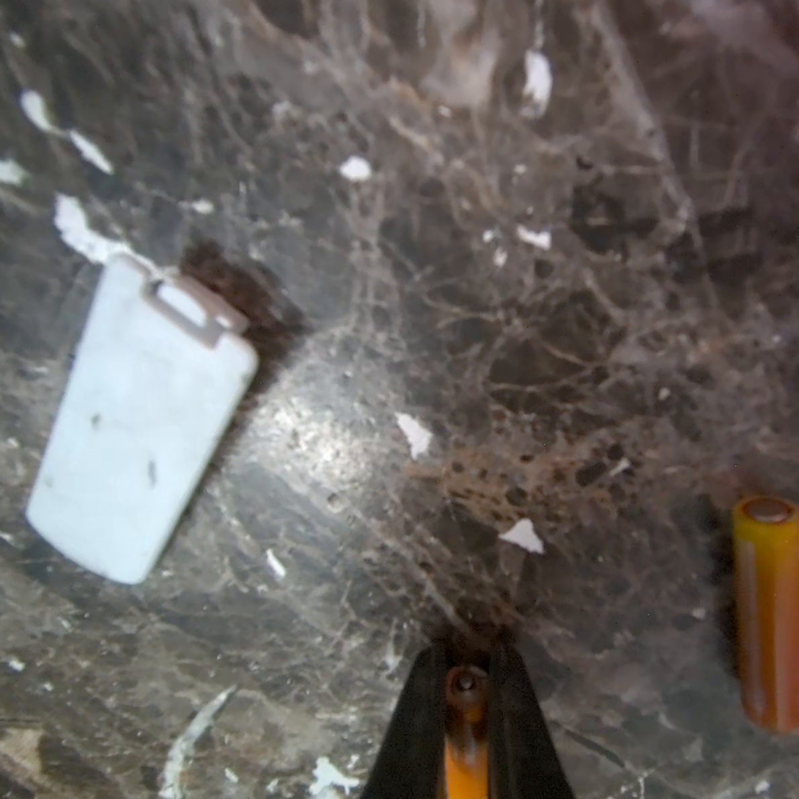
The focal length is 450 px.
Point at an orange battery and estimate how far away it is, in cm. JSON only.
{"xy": [769, 524], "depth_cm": 7.4}
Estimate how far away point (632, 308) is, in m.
0.073
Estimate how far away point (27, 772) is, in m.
0.118
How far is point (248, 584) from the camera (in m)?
0.095
